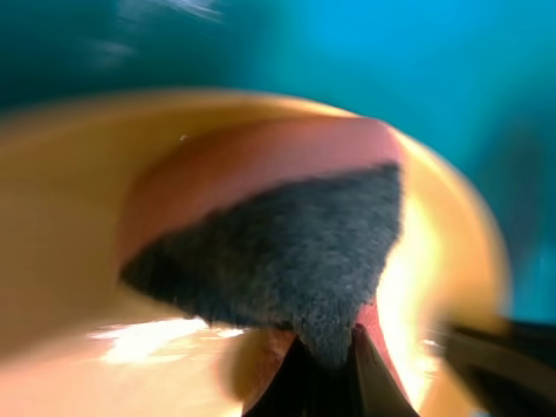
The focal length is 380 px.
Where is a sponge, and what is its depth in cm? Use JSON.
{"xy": [261, 223], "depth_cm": 8.8}
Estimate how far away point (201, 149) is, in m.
0.084
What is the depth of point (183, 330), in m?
0.095
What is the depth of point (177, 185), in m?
0.083
